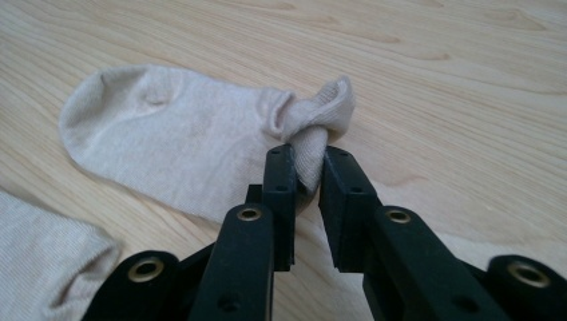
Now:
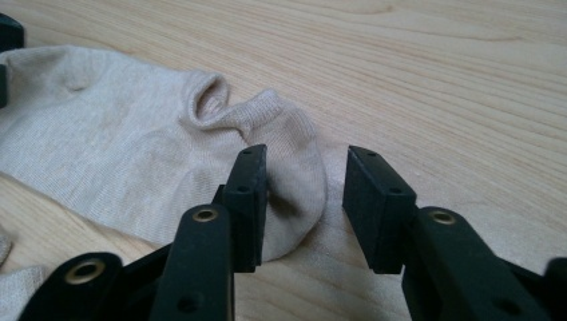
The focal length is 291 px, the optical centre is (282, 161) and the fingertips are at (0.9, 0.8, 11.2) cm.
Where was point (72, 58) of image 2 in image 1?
[154, 75]
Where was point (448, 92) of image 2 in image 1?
[507, 137]
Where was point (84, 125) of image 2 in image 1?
[176, 134]
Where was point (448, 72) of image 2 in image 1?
[506, 119]
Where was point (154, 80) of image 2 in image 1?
[229, 96]
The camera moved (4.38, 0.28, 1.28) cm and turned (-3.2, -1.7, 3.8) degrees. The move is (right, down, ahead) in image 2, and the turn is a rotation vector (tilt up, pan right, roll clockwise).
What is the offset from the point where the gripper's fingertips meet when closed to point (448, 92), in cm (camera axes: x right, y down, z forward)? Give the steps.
Match in image 1: (507, 137)
Lens distortion: small
With the camera's turn undone = (507, 137) rotated by (3.2, 1.7, -3.8) degrees = (520, 104)
Shift in x = 520 - 448 = 72 px
Pixels from centre = 520 - 282 = 238 px
Depth = (focal length * move right - pixels from centre * move ahead) / shift = (291 * 4.38 - 238 * 1.28) / 72 = (1274.58 - 304.64) / 72 = 969.94 / 72 = 13.5 cm
Right of the camera = (x - centre x) * depth / focal length = (448 - 282) * 13.5 / 291 = 7.7 cm
Down from the camera = (y - centre y) * depth / focal length = (92 - 161) * 13.5 / 291 = -3.2 cm
From the fingertips = (right, down, depth) - fingertips = (7.7, -3.2, 13.5) - (0.9, 0.8, 11.2) = (6.8, -4.0, 2.3) cm
Between the fingers? no
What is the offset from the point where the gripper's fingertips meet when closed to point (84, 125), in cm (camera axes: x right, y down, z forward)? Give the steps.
Match in image 1: (176, 134)
Lens distortion: small
With the camera's turn undone = (176, 134) rotated by (3.2, 1.7, -3.8) degrees = (183, 125)
Shift in x = 183 - 84 = 99 px
Pixels from centre = 183 - 282 = -99 px
Depth = (focal length * move right - pixels from centre * move ahead) / shift = (291 * 4.38 - (-99) * 1.28) / 99 = (1274.58 - (-126.72)) / 99 = 1401.3 / 99 = 14.2 cm
Right of the camera = (x - centre x) * depth / focal length = (84 - 282) * 14.2 / 291 = -9.7 cm
Down from the camera = (y - centre y) * depth / focal length = (125 - 161) * 14.2 / 291 = -1.8 cm
From the fingertips = (right, down, depth) - fingertips = (-9.7, -1.8, 14.2) - (0.9, 0.8, 11.2) = (-10.6, -2.6, 3.0) cm
Between the fingers? no
